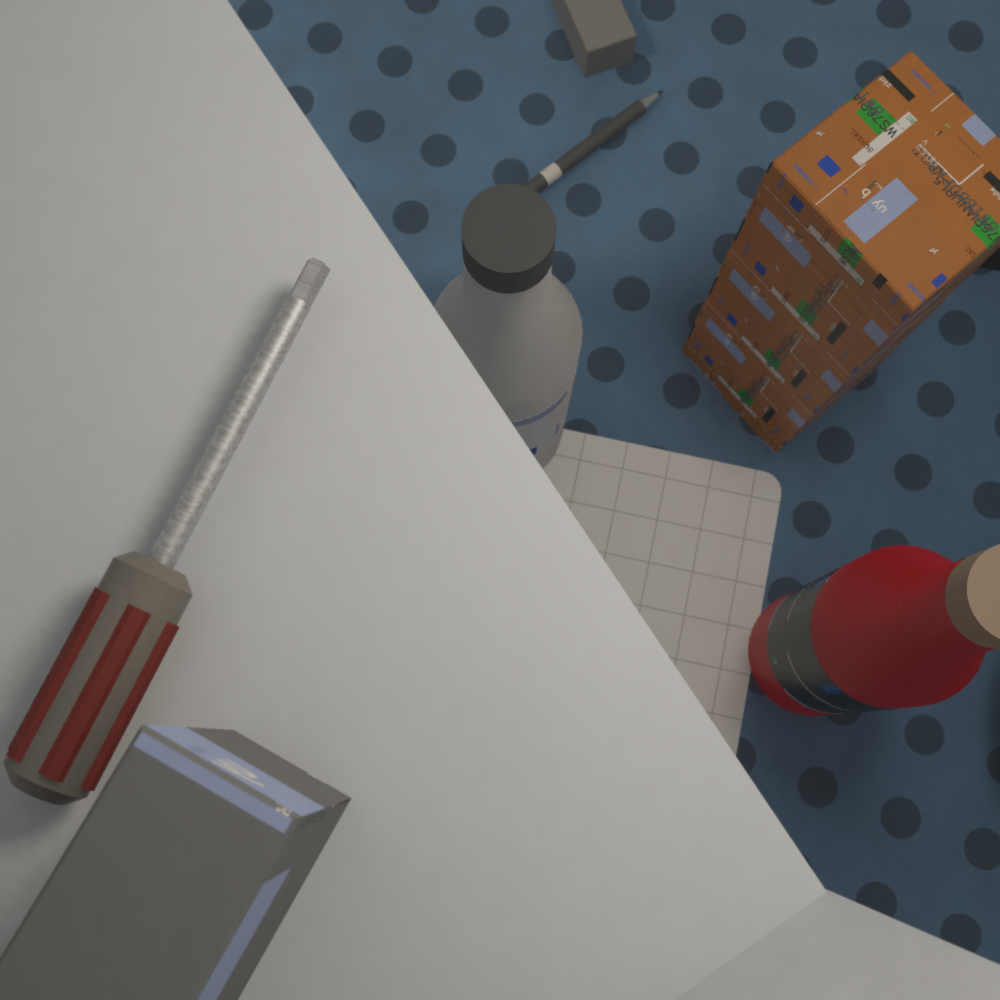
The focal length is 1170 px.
In this picture, how far from the camera is the box at <849, 249>?
(A) 29.7 inches (B) 15.8 inches (C) 55.8 inches
Answer: (B)
How far does the camera sit from the pen at <591, 143>?
(A) 8.3 inches (B) 24.2 inches (C) 14.2 inches (D) 41.2 inches
Answer: (B)
Could you estimate how far the screwdriver at <137, 607> is from the camera?
(A) 14.2 inches (B) 9.2 inches
Answer: (B)
What's the depth to the bottle at <879, 633>?
(A) 72.7 inches (B) 15.9 inches (C) 34.1 inches
Answer: (B)
